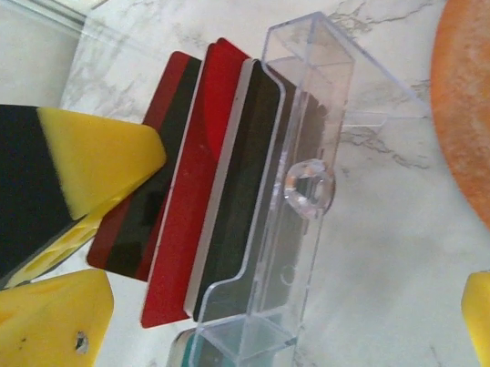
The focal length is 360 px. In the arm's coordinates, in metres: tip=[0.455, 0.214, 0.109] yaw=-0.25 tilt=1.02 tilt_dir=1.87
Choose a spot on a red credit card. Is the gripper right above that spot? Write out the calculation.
Red credit card: at (190, 188)
Where the gripper would land: (424, 291)
Gap right in the picture ≈ -0.028 m
Gap up in the picture ≈ 0.029 m
Picture right, in the arm's axes = (cos(yaw), sin(yaw)) = (cos(-0.25), sin(-0.25)) = (0.969, -0.247)
Picture up, in the arm's axes = (-sin(yaw), cos(yaw)) = (0.247, 0.969)
Move = gap right × picture right + gap up × picture up = -0.028 × (0.969, -0.247) + 0.029 × (0.247, 0.969) = (-0.020, 0.035) m
Goal = tip + move = (0.455, 0.214) + (-0.020, 0.035) = (0.435, 0.249) m
Distance to move = √((-0.020)² + 0.035²) = 0.040 m
Lined up (within 0.02 m)? 0.040 ≥ 0.02, so no
